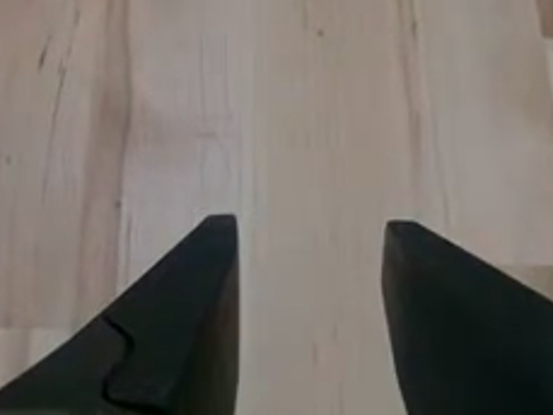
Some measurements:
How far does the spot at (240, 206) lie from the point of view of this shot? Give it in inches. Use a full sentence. The spot at (240, 206) is at a depth of 8.1 in.
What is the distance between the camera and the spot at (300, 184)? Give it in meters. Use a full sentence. In camera coordinates, the spot at (300, 184) has a depth of 0.209 m.
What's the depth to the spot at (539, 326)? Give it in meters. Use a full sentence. The spot at (539, 326) is at a depth of 0.076 m.
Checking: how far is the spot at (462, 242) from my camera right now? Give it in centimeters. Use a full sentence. Seen from the camera, the spot at (462, 242) lies at a depth of 21.1 cm.
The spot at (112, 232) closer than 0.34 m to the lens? yes
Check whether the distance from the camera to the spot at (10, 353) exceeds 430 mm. no
